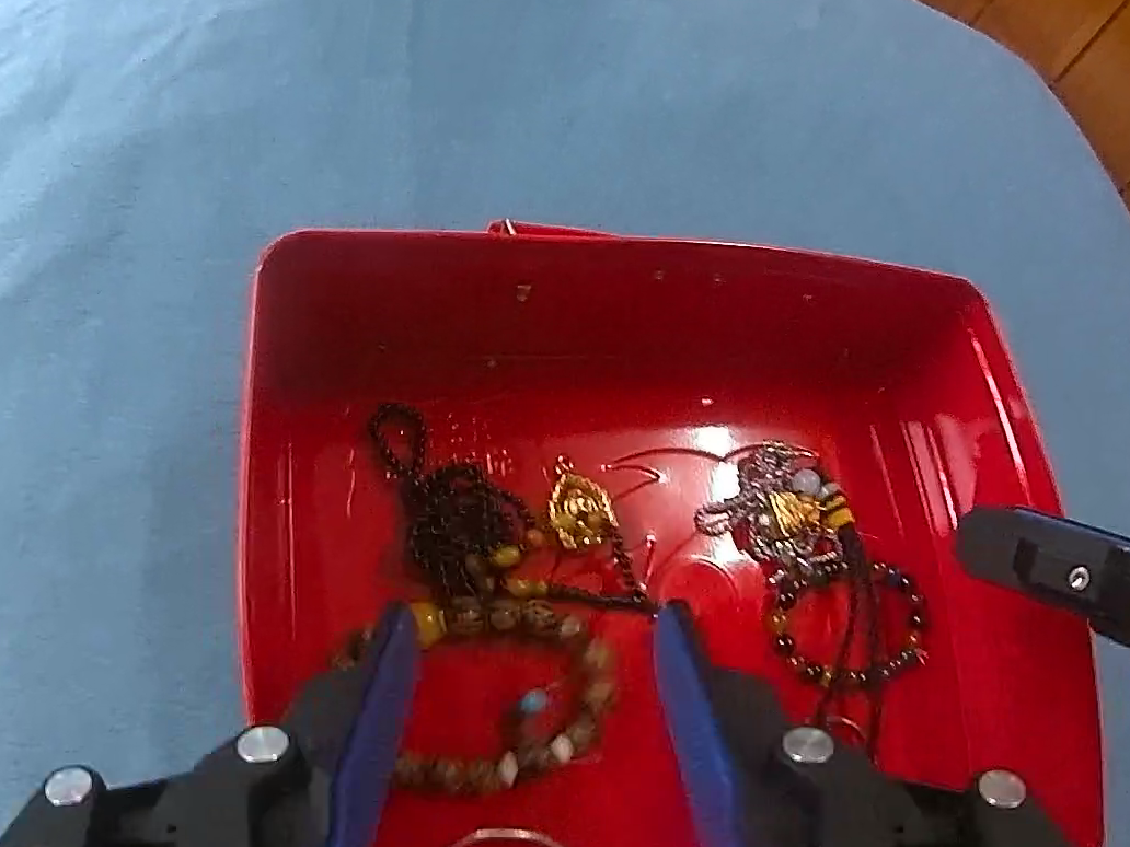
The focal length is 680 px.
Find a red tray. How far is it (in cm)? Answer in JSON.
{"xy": [635, 358], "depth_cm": 22.4}
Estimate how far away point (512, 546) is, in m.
0.198
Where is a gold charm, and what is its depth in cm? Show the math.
Location: (580, 511)
Endpoints: (563, 456), (591, 548)
Span in pixels = √((591 − 563)² + (548 − 456)²) = 96 px
True span ≈ 3.2 cm
Distance from the camera = focal length × true span / span in pixels = 680 × 3.2 / 96 = 22.7 cm
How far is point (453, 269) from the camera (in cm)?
17.2
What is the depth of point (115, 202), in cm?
21.4
